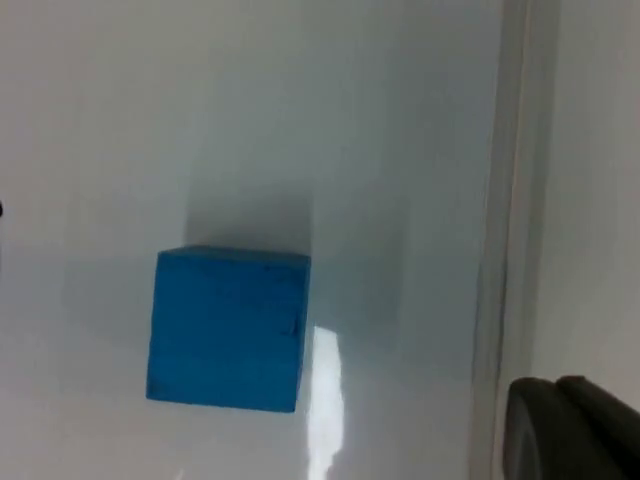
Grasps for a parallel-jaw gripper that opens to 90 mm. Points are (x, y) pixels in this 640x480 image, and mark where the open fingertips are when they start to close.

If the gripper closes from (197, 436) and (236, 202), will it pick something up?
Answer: Yes

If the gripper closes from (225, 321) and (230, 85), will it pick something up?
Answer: No

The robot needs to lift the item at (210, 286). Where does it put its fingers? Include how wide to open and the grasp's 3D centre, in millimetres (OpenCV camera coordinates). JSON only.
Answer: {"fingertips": [[146, 313], [337, 328]], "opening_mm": 71, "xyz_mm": [-29, 24, 226]}

